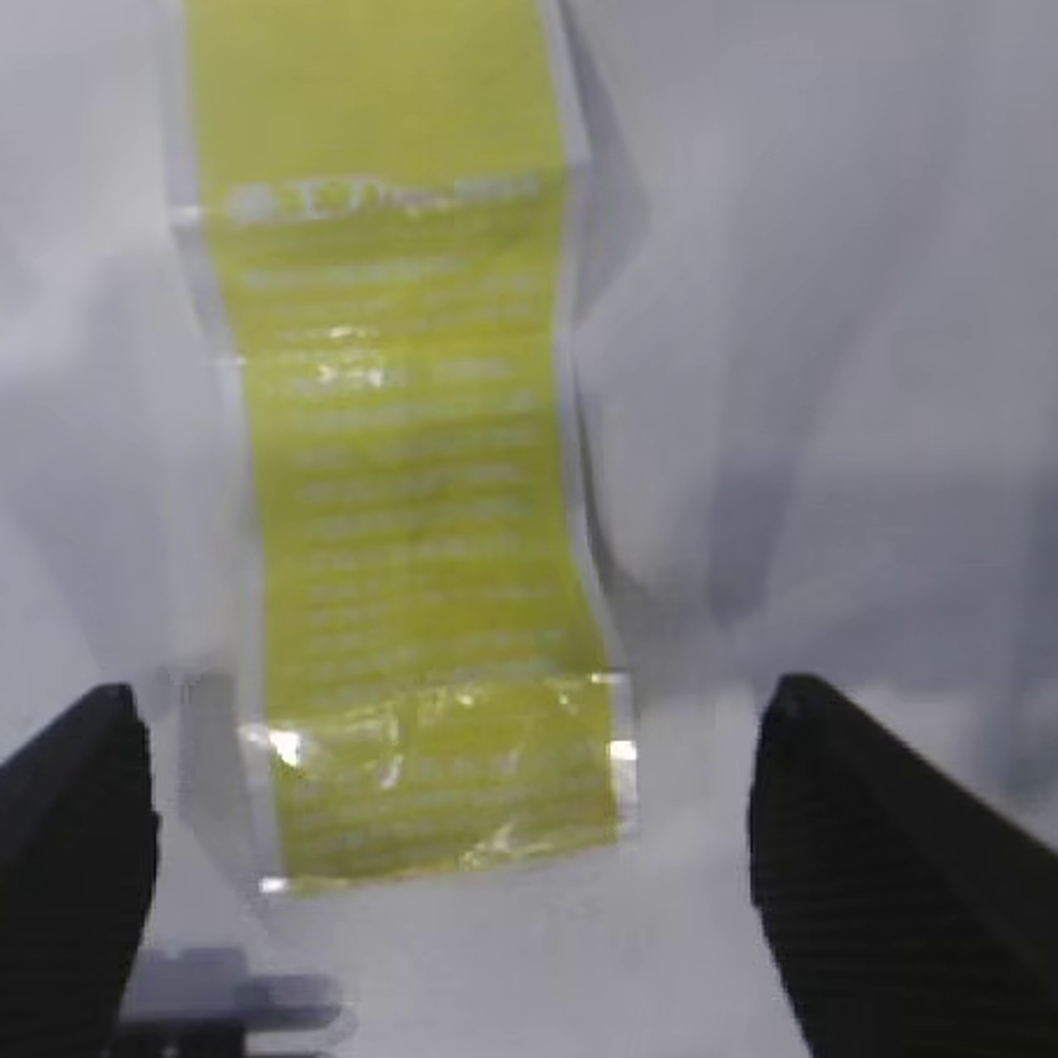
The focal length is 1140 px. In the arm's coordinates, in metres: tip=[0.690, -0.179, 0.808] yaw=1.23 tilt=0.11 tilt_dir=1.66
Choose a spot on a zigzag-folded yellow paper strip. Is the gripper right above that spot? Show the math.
Zigzag-folded yellow paper strip: pixel (408, 497)
Where the gripper would land: (448, 713)
Error right in the picture ≈ -0.003 m
Error up in the picture ≈ 0.020 m
Picture right, in the arm's axes = (cos(yaw), sin(yaw)) = (cos(1.23), sin(1.23)) = (0.334, 0.942)
Picture up, in the arm's axes = (-sin(yaw), cos(yaw)) = (-0.942, 0.334)
Move = error right * picture right + error up * picture up = -0.003 * (0.334, 0.942) + 0.020 * (-0.942, 0.334) = (-0.020, 0.004) m
Target = tip + move = (0.690, -0.179) + (-0.020, 0.004) = (0.670, -0.175) m
Distance to move = sqrt((-0.020)^2 + 0.004^2) = 0.02040 m
Lined up (within 0.02 m)? 0.02040 >= 0.02, so no
